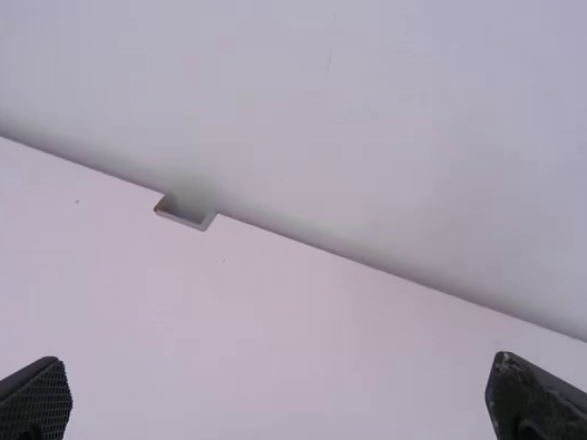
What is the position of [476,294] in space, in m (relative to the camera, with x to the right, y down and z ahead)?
(0.192, 0.079, 0.469)

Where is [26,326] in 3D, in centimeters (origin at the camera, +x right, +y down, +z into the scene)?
(-22.7, 9.1, 35.9)

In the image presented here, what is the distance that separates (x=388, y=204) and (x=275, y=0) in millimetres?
210

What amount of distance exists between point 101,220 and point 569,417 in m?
0.457

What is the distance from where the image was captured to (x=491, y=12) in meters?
0.302

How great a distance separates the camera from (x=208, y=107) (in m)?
0.428

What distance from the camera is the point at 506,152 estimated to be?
361 millimetres

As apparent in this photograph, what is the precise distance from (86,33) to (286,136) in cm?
22.3

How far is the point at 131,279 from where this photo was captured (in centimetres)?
41.0

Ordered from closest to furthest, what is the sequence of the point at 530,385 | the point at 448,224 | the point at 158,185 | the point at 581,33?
the point at 530,385, the point at 581,33, the point at 448,224, the point at 158,185

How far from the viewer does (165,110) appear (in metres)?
0.448

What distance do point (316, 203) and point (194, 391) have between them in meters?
0.219

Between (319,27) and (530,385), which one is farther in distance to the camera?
(319,27)

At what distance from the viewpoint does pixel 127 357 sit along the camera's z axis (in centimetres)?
35.7

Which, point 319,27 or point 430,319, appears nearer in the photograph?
point 319,27

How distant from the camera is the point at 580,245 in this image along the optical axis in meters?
0.394

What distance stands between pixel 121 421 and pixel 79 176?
11.43 inches

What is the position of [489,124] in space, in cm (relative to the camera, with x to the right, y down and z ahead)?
(15.5, -7.6, 35.1)

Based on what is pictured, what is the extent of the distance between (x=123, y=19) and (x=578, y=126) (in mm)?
393

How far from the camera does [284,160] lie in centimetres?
44.0

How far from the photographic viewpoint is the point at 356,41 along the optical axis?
34.3cm

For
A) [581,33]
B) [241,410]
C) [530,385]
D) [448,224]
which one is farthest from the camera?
[448,224]

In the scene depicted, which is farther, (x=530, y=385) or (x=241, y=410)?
(x=241, y=410)
